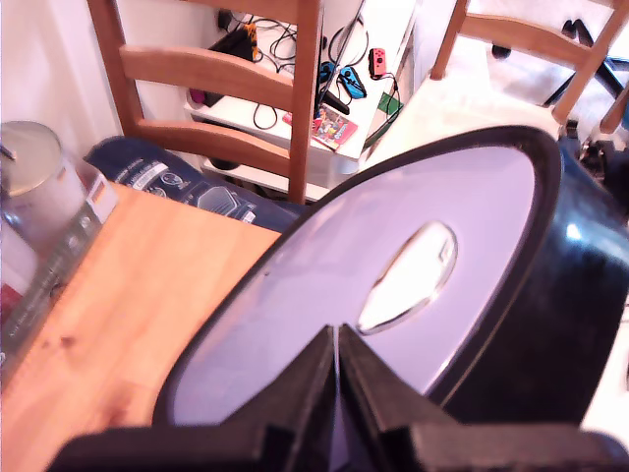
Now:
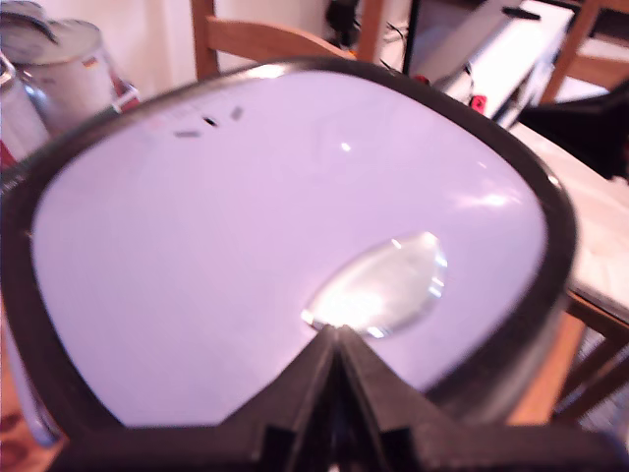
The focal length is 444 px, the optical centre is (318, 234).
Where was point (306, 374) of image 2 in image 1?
on the gripper
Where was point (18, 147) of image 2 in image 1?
[19, 279]
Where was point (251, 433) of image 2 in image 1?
on the gripper
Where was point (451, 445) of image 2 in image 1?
on the gripper
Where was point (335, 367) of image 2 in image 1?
on the gripper
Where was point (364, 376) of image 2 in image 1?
on the gripper
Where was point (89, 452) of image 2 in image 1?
on the gripper
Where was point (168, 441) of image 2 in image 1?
on the gripper
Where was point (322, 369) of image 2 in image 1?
on the gripper
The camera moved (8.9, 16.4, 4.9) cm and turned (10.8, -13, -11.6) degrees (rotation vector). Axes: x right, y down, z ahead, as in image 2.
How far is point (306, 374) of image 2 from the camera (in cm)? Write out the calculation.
In image 1: it moves with the camera, so can't triangulate
Depth by eye ≈ 9.9 cm
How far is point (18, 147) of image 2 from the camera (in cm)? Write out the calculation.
In image 1: (19, 279)
Lens distortion: small
With the camera's turn undone = (19, 279) rotated by (-10.8, 13, 11.6) degrees = (132, 309)
Shift in y = 309 − 147 = 162 px
Pixels from centre = 309 − 234 = 75 px
Depth = (focal length × move down − pixels from centre × move ahead) / shift = (444 × 16.4 − 75 × 4.9) / 162 = (7281.6 − 367.5) / 162 = 6914.1 / 162 = 42.7 cm
